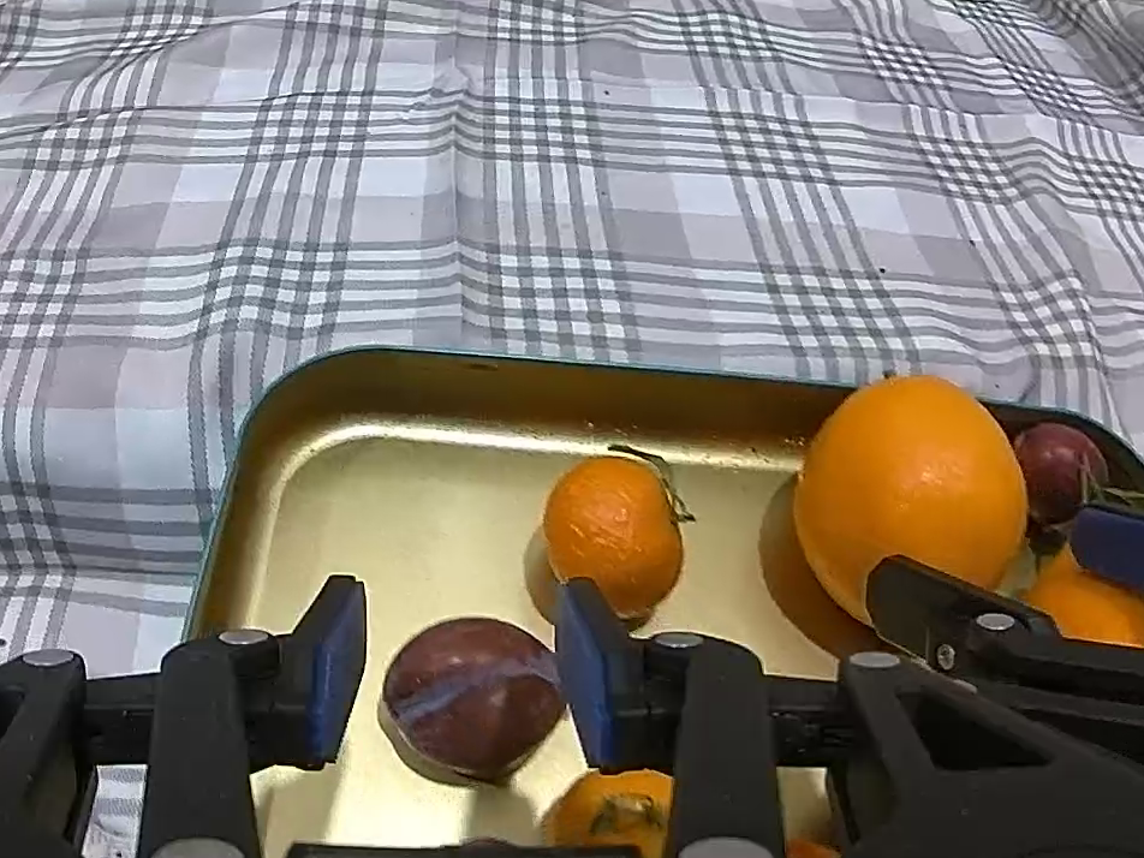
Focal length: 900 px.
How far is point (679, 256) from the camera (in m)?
0.310
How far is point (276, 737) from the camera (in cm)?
9.8
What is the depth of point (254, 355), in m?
0.274
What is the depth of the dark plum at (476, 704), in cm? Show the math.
Actual size ≈ 4.0 cm
Edge pixels: (403, 647), (535, 751)
Apparent size = √((535 - 403)² + (751 - 647)²) = 168 px
Depth = focal length · actual size / apparent size = 900 · 4.0 / 168 = 21.4 cm
